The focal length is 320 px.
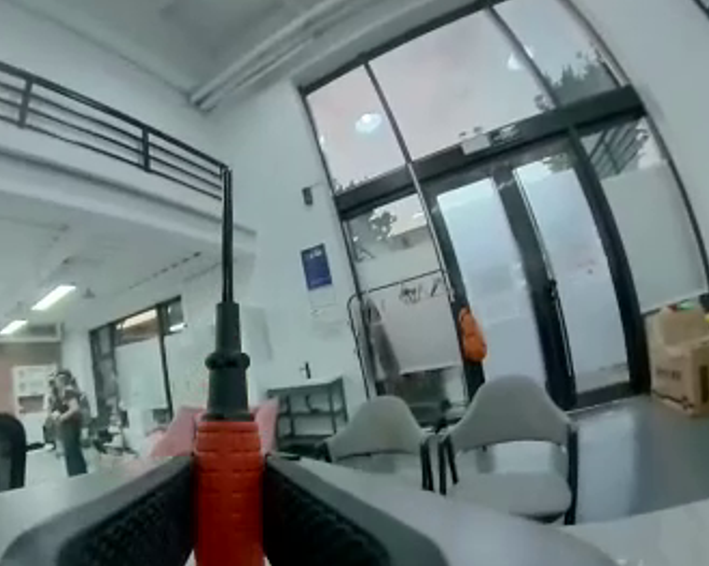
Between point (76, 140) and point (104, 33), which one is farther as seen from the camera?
point (104, 33)

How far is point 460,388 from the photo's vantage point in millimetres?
3177

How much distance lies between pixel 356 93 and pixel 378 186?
1336mm

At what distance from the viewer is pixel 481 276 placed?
3.37 metres

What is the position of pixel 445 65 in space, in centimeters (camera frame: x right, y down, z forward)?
(121.0, -250.9, 363.6)

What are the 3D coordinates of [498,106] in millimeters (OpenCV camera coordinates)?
(1648, -1851, 3420)

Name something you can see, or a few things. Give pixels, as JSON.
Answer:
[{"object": "red handle", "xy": [229, 511]}]

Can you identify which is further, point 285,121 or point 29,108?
point 285,121

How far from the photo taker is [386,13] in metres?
3.49

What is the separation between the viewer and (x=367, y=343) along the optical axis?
3.40 meters

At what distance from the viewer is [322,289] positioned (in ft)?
11.54

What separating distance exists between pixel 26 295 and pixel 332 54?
511.9 centimetres

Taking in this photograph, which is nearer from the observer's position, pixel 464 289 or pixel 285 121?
pixel 464 289

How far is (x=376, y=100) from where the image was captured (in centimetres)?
383.9

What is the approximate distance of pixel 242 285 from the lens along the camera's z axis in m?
3.83

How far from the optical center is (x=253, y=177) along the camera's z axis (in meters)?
3.93

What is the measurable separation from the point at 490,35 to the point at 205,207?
3.90 meters

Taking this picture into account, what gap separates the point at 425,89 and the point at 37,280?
16.899ft
